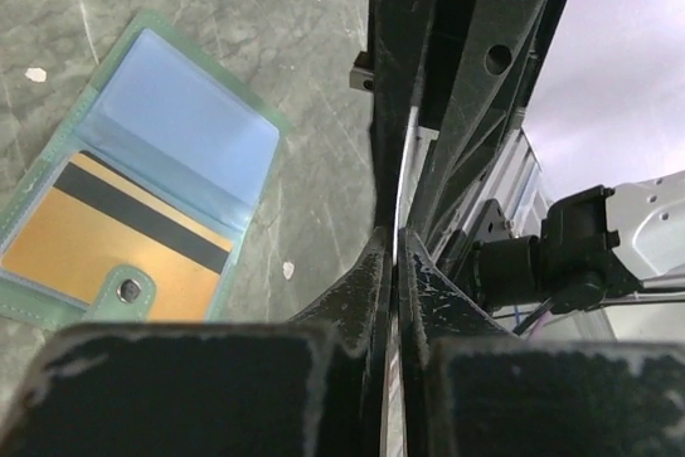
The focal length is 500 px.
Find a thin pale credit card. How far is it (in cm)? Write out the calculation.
Location: (96, 220)
Opposite edges: (38, 205), (206, 310)
Apparent span = sqrt((206 - 38)**2 + (310 - 205)**2) = 198 px
True span ~ 8.6 cm
Depth = focal length * true span / apparent span = 500 * 8.6 / 198 = 21.7 cm
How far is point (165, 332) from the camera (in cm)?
3.4
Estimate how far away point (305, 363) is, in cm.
3.5
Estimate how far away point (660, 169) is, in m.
0.661
